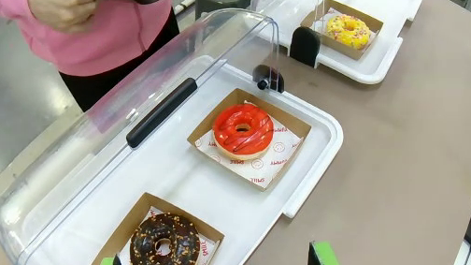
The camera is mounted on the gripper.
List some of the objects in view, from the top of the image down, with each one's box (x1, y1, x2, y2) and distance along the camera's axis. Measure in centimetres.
1. yellow donut: [326, 14, 370, 50]; 61.1 cm
2. brown cardboard tray: [187, 89, 311, 191]; 50.8 cm
3. red donut: [213, 104, 274, 160]; 50.0 cm

